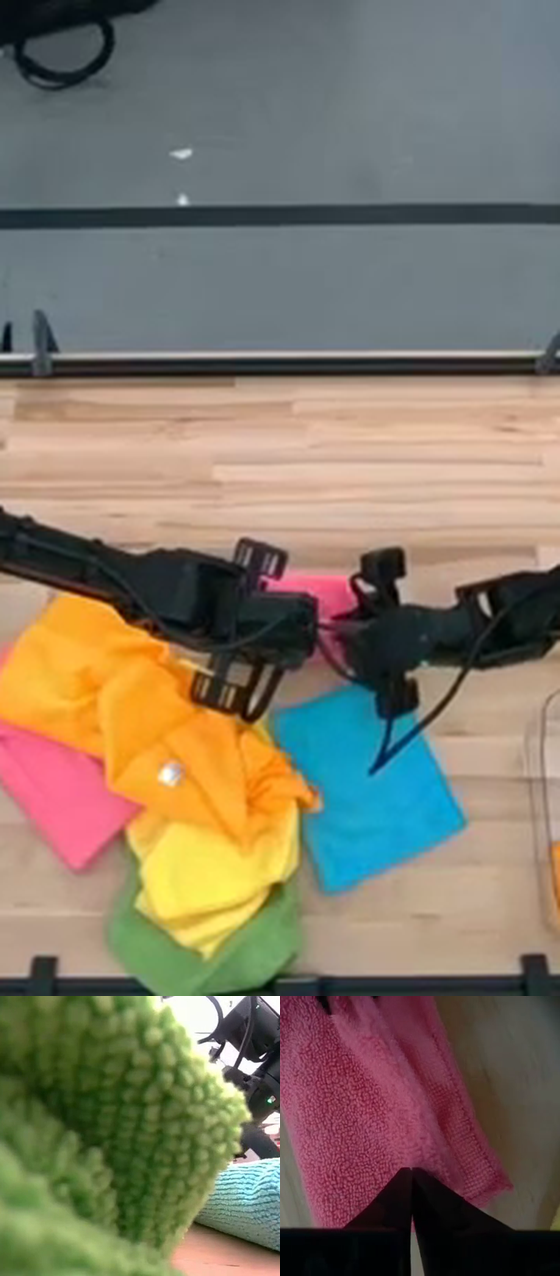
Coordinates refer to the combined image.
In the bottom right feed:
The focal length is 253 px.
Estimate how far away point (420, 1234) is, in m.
0.086
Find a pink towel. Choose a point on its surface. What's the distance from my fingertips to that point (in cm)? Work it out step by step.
Where the fingertips would meet: at (415, 1182), depth ≈ 11.0 cm
Pink towel: at (383, 1113), depth ≈ 12.4 cm
Forward = object depth − fingertip depth = 12.4 − 11.0 = 1.4 cm
Right of the fingertips ≈ -1.4 cm
Down from the fingertips ≈ -3.1 cm
Distance = √(forward² + right² + down²) = √(1.4² + (-1.4)² + (-3.1)²) = 3.7 cm
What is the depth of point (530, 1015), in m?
0.120
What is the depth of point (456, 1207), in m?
0.070
